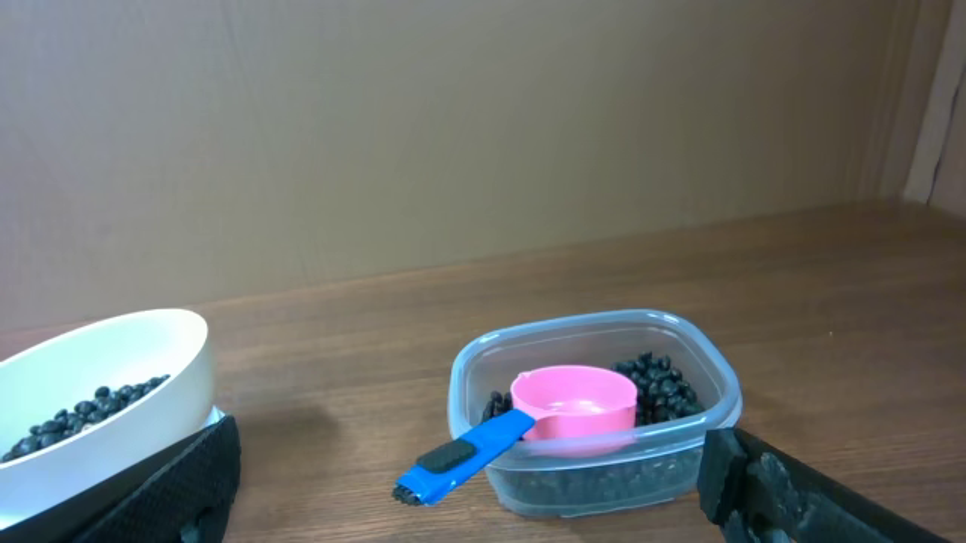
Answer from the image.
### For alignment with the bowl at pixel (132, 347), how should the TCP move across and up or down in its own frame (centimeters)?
Move 28.2 cm left and 14.9 cm down.

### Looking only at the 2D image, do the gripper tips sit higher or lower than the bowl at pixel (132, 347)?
The gripper tips are lower in the 2D image.

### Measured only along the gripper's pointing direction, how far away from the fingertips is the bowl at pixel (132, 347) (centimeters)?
The bowl at pixel (132, 347): 25.7 cm.

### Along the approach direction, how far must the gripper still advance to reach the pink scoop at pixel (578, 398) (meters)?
0.181 m.

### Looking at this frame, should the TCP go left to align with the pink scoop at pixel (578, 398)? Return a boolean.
false

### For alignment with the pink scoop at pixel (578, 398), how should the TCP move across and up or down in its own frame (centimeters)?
It's 6.4 cm right and 13.5 cm down.

